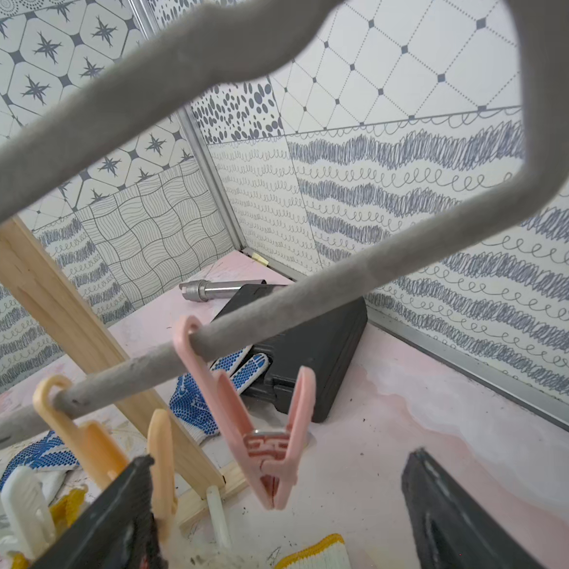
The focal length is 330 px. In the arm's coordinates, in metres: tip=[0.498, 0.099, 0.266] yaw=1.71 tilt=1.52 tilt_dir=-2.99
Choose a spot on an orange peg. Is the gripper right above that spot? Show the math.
Orange peg: at (96, 443)
Where the gripper would land: below the picture
Gap right in the picture: about -0.074 m
Gap up in the picture: about 0.026 m
Picture right, in the arm's axes = (cos(yaw), sin(yaw)) = (cos(1.71), sin(1.71)) = (-0.139, 0.990)
Picture up, in the arm's axes = (-sin(yaw), cos(yaw)) = (-0.990, -0.139)
Move = gap right * picture right + gap up * picture up = -0.074 * (-0.139, 0.990) + 0.026 * (-0.990, -0.139) = (-0.015, -0.077) m
Target = tip + move = (0.498, 0.099) + (-0.015, -0.077) = (0.483, 0.022) m
Length of the move = sqrt((-0.015)^2 + (-0.077)^2) = 0.078 m
Lined up (within 0.02 m)? 0.078 >= 0.02, so no
